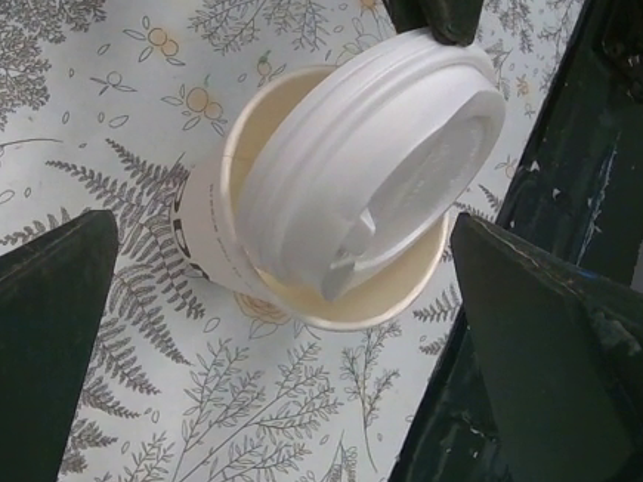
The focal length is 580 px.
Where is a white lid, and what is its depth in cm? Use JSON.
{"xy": [376, 154], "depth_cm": 13.6}
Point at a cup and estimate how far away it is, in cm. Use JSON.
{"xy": [355, 312], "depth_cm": 18.7}
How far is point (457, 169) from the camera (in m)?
0.179
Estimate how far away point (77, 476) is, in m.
0.238
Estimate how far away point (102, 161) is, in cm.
26.6
